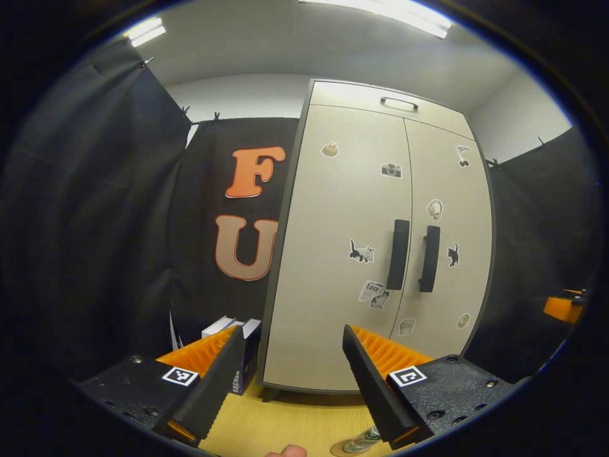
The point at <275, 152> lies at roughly 90.6 centimetres from the camera.
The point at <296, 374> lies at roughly 34.4 centimetres from the camera.
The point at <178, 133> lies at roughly 77.6 centimetres from the camera.
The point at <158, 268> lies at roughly 68.9 centimetres from the camera.
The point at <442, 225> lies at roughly 36.6 centimetres from the camera.
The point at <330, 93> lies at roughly 45.2 centimetres from the camera.
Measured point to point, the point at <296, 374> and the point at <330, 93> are 81.9 centimetres apart.
